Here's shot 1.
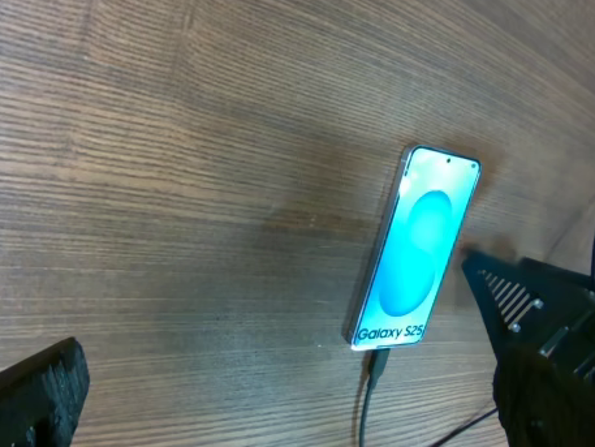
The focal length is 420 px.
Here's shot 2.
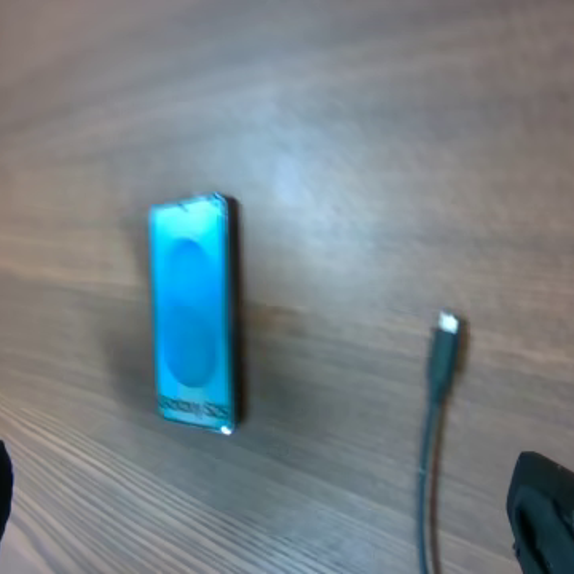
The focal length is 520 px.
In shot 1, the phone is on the right.
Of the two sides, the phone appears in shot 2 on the left.
